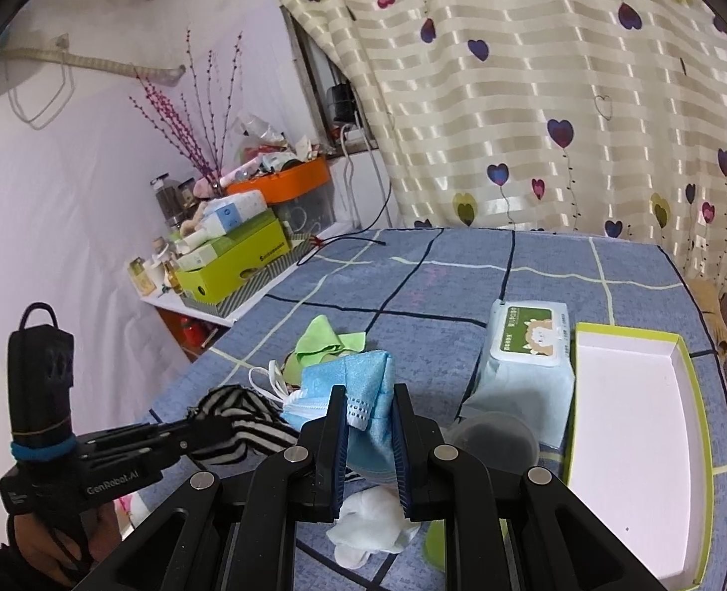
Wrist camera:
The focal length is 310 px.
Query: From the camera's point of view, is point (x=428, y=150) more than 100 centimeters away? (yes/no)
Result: No.
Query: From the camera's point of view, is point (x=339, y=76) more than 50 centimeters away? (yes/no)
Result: Yes.
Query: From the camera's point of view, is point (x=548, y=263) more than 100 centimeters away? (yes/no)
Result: No.
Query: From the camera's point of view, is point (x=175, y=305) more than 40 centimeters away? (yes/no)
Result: Yes.
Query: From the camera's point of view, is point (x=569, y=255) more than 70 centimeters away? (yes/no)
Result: No.
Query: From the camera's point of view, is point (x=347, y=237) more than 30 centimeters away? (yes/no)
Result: Yes.
